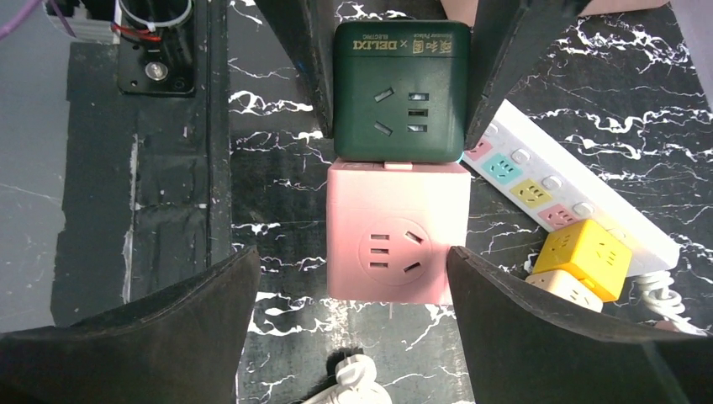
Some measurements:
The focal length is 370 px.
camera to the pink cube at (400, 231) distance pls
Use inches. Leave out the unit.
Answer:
6.0
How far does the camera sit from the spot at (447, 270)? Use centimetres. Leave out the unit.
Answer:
14.8
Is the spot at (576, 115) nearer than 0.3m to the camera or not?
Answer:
Nope
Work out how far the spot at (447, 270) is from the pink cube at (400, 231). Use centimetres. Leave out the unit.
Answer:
2.5
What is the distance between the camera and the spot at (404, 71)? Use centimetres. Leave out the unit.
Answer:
14.7
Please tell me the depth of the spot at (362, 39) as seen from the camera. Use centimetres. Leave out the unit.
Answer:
14.6
